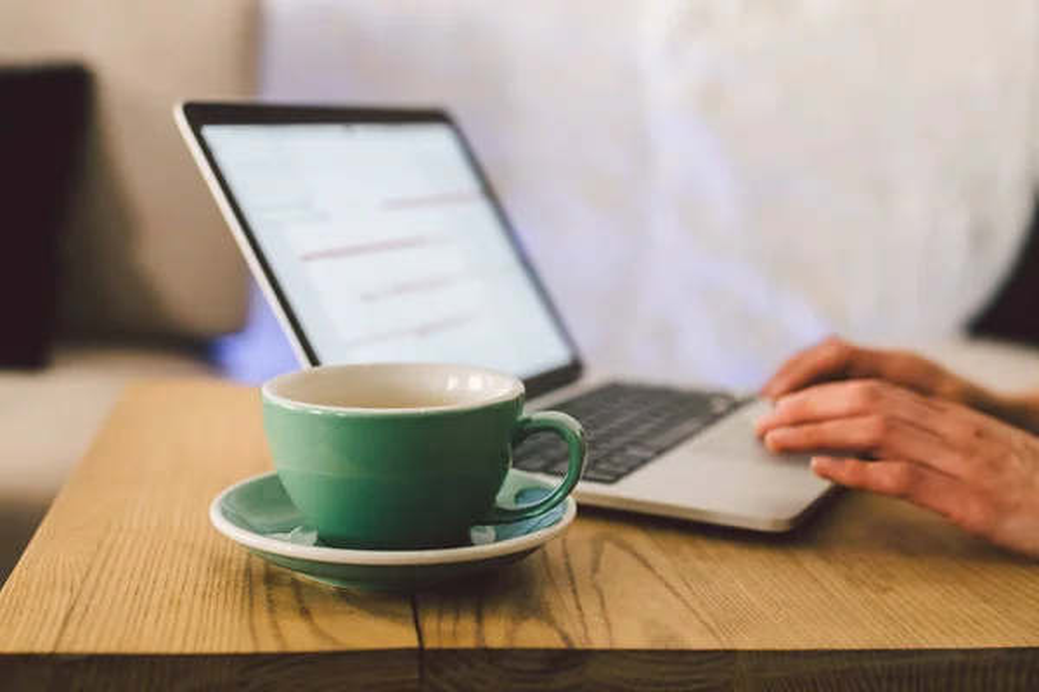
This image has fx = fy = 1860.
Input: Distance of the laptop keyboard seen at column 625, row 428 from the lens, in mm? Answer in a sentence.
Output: From where the picture was taken, the laptop keyboard seen at column 625, row 428 is about 941 mm away.
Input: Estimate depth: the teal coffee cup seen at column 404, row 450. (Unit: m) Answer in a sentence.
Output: Relative to the camera, the teal coffee cup seen at column 404, row 450 sits at a depth of 0.690 m.
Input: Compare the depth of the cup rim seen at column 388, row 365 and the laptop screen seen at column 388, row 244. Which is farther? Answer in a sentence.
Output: In this photo, of the cup rim seen at column 388, row 365 and the laptop screen seen at column 388, row 244, the more distant one is the laptop screen.
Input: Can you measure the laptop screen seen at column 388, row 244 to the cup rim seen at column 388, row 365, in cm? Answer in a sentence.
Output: Taking depth into account, the laptop screen seen at column 388, row 244 and the cup rim seen at column 388, row 365 are 25.2 cm apart.
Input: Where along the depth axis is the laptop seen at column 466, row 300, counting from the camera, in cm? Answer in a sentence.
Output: The laptop seen at column 466, row 300 is at a depth of 105.3 cm.
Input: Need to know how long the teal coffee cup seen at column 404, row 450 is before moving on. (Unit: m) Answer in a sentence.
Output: The maximum extent of the teal coffee cup seen at column 404, row 450 is roughly 0.119 m.
